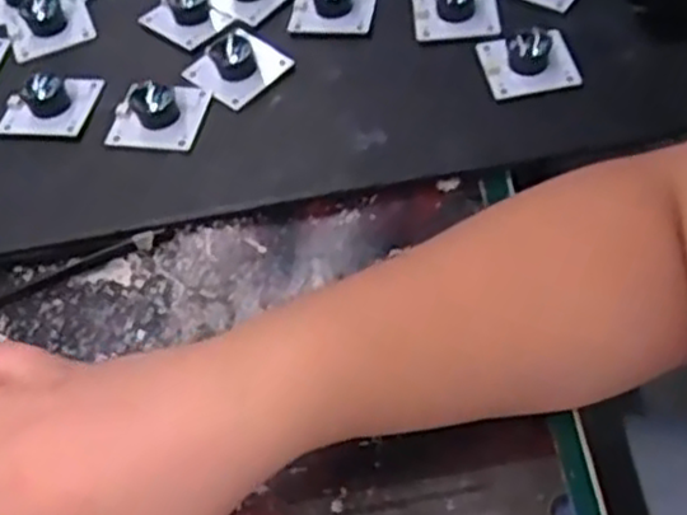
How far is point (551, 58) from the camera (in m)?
0.425
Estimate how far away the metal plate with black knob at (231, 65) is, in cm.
44.9
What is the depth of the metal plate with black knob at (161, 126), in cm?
43.3
